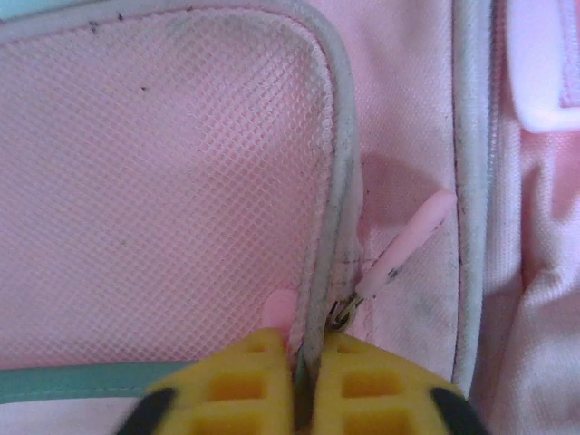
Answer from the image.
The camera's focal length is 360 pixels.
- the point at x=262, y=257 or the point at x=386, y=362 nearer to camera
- Weighing the point at x=262, y=257 against the point at x=386, y=362 for camera distance, the nearer is the point at x=386, y=362.
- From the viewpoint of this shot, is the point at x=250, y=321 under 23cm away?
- yes
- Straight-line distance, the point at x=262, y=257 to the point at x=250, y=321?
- Straight-line distance, the point at x=262, y=257 to the point at x=250, y=321: 2.0cm.
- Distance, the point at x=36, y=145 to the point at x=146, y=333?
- The point at x=36, y=145 and the point at x=146, y=333 are 6.6cm apart.
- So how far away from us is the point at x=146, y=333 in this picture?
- The image puts the point at x=146, y=333 at a depth of 11.0cm.
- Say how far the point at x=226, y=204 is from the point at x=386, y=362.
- The point at x=386, y=362 lies at a distance from the point at x=226, y=204 of about 5.8cm.
